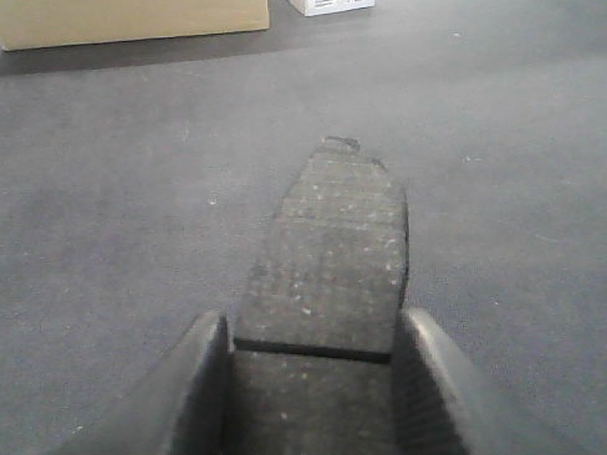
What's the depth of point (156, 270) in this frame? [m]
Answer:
0.520 metres
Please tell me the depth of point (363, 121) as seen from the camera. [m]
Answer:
0.734 metres
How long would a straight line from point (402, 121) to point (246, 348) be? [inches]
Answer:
25.2 inches
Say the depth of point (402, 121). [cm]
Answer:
72.8 centimetres
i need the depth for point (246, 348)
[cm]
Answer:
12.0 centimetres
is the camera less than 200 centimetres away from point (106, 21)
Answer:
yes
